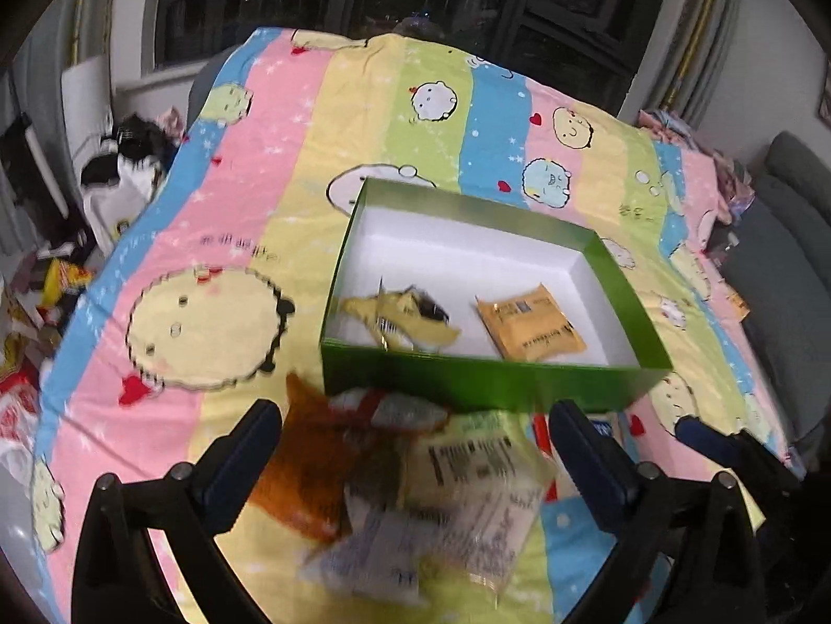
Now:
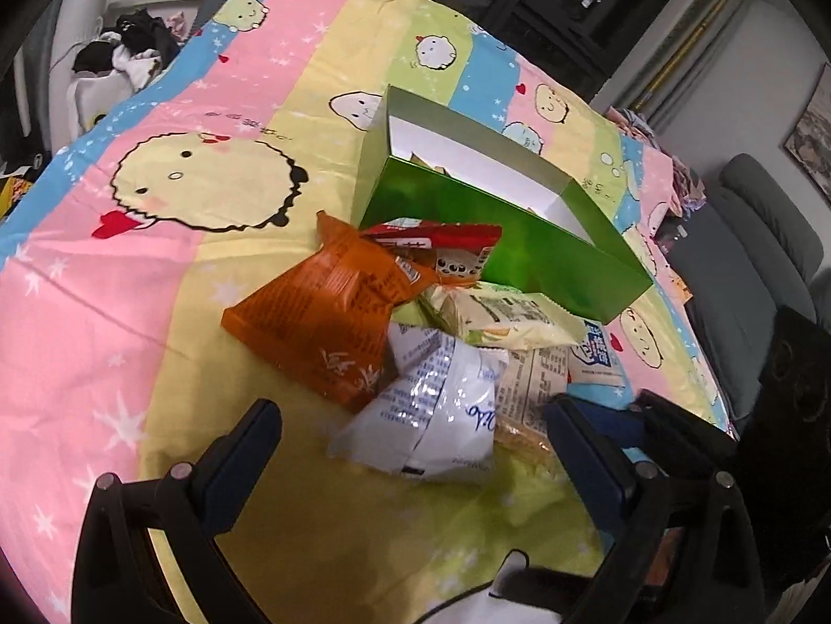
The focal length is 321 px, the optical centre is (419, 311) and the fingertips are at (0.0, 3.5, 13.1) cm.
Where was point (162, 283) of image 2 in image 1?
[176, 445]
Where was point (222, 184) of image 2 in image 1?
[215, 336]
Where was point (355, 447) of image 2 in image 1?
[316, 579]
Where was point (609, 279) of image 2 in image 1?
[628, 379]
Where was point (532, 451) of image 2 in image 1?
[477, 584]
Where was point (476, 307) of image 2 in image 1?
[426, 469]
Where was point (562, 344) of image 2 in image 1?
[528, 488]
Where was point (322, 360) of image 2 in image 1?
[294, 512]
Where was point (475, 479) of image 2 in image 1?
[416, 606]
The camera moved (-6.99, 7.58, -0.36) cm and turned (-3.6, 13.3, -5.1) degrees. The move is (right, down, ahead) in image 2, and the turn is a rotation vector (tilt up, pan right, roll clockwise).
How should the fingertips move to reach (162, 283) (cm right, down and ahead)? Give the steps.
Match in image 1: (176, 445)
Lens distortion: too large to triangulate
Depth ≈ 11.6 cm
Right of the camera ≈ -12.2 cm
Down from the camera ≈ -1.3 cm
From the fingertips = (right, down, depth) - fingertips = (-12.2, -1.3, 11.6) - (0.0, 3.5, 13.1) = (-12.2, -4.8, -1.5) cm
Would closing now pinch that exact spot? no
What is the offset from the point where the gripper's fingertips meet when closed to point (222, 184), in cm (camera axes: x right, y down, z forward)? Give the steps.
Match in image 1: (215, 336)
Lens distortion: noticeable, but triangulation still works here
With the camera's turn undone = (215, 336) rotated by (3.6, -13.3, 5.1) degrees = (89, 293)
Disparity in x = 89 - 222 = -133 px
Pixels from centre = 89 - 419 = -330 px
Depth = (focal length · move right - pixels from centre · move ahead) / disparity = (321 · (-6.99) - (-330) · (-0.36)) / (-133) = (-2243.79 - 118.8) / (-133) = -2362.59 / (-133) = 17.8 cm
Right of the camera ≈ -13.5 cm
Down from the camera ≈ -8.7 cm
From the fingertips = (right, down, depth) - fingertips = (-13.5, -8.7, 17.8) - (0.0, 3.5, 13.1) = (-13.5, -12.2, 4.7) cm
Would closing now pinch that exact spot? no
